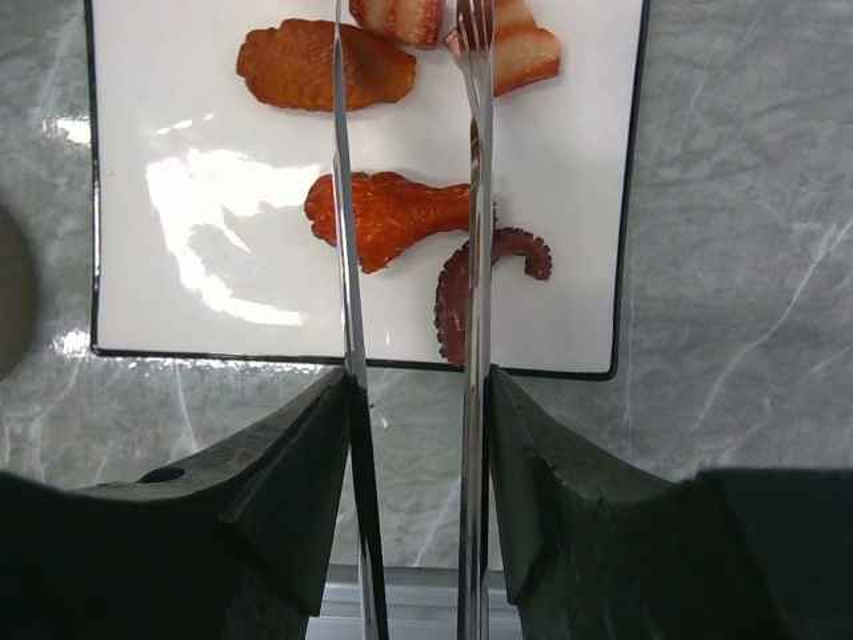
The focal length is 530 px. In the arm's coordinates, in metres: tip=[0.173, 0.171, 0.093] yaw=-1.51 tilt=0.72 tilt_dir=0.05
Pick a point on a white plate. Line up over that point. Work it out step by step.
White plate: pixel (215, 267)
Spot straight below the gripper: (425, 335)
Offset right in the image ≈ -0.085 m
Offset up in the image ≈ 0.029 m
Image right, in the arm's axes = (cos(yaw), sin(yaw)) = (cos(-1.51), sin(-1.51)) = (0.061, -0.998)
Image up, in the arm's axes = (-sin(yaw), cos(yaw)) = (0.998, 0.061)
Move = offset right × image right + offset up × image up = -0.085 × (0.061, -0.998) + 0.029 × (0.998, 0.061) = (0.024, 0.087) m
Target = tip + move = (0.173, 0.171) + (0.024, 0.087) = (0.197, 0.258) m
Length of the move = √(0.024² + 0.087²) = 0.090 m
Lined up already (within 0.02 m)? 0.090 ≥ 0.02, so no
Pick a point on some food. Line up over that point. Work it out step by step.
Food: pixel (285, 60)
Spot straight below the gripper: (425, 335)
Offset right in the image ≈ -0.051 m
Offset up in the image ≈ 0.107 m
Image right, in the arm's axes = (cos(yaw), sin(yaw)) = (cos(-1.51), sin(-1.51)) = (0.061, -0.998)
Image up, in the arm's axes = (-sin(yaw), cos(yaw)) = (0.998, 0.061)
Move = offset right × image right + offset up × image up = -0.051 × (0.061, -0.998) + 0.107 × (0.998, 0.061) = (0.104, 0.057) m
Target = tip + move = (0.173, 0.171) + (0.104, 0.057) = (0.277, 0.228) m
Length of the move = √(0.104² + 0.057²) = 0.119 m
Lined up already (within 0.02 m)? 0.119 ≥ 0.02, so no
